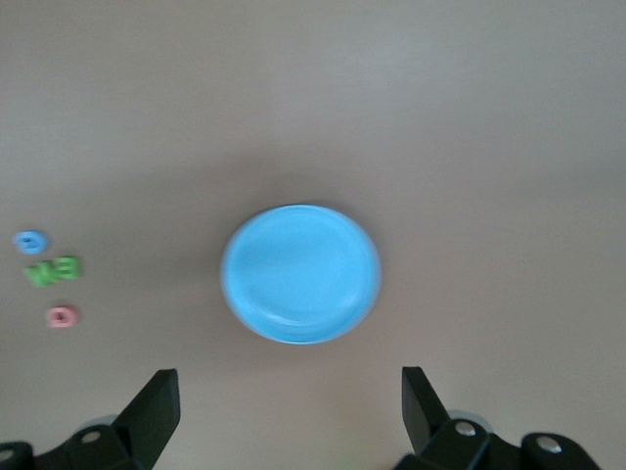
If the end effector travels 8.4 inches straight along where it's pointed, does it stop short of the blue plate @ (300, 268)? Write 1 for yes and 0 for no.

1

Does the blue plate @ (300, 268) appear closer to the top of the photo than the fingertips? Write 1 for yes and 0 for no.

1

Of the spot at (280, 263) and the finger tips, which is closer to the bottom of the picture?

the finger tips

